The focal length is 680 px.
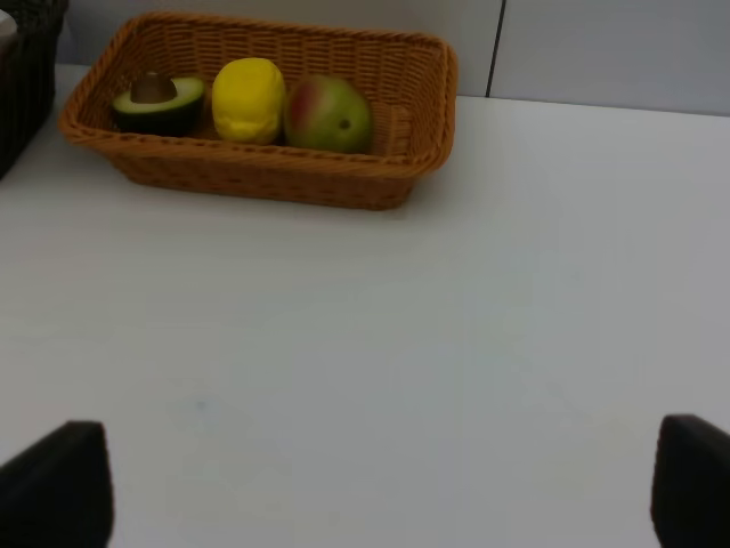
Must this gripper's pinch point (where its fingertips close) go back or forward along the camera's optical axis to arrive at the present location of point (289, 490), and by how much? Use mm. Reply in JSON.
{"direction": "forward", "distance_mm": 250}

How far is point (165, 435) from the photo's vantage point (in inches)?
15.42

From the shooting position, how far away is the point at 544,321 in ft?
1.500

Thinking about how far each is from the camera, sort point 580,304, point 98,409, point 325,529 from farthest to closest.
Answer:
point 580,304 → point 98,409 → point 325,529

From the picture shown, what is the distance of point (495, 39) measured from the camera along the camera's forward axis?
61.0 centimetres

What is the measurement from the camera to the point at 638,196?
550 millimetres

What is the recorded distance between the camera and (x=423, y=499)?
36.7cm

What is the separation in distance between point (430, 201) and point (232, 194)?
0.512 feet

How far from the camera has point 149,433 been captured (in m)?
0.393

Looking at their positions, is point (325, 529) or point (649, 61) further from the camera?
point (649, 61)

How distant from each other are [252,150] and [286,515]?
0.248m

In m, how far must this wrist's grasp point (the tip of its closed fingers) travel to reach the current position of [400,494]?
0.264

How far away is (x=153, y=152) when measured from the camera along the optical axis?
482mm

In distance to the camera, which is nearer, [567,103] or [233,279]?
[233,279]

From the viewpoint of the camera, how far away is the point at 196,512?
0.360 m

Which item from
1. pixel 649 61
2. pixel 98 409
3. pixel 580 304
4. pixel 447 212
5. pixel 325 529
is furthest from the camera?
pixel 649 61

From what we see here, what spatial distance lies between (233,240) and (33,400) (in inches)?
6.77

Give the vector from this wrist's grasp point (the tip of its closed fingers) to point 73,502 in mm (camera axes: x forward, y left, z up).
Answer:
(-15, 48, -3)

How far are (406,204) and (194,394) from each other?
225 millimetres

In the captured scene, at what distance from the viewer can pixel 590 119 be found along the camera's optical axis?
628 mm

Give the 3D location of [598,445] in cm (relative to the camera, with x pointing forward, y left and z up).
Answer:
(39.2, -13.3, -9.5)

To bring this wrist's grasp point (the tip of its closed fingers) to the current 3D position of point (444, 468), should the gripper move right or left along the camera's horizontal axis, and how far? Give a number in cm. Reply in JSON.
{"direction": "right", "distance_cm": 4.0}

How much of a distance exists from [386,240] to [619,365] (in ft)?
0.601

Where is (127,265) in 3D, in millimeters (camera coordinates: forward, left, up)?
(489, 166, 9)

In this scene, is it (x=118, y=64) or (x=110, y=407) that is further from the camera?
(x=118, y=64)

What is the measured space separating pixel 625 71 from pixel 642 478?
38.6 cm

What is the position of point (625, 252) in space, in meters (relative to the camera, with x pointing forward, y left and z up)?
(0.504, -0.192, 0.019)
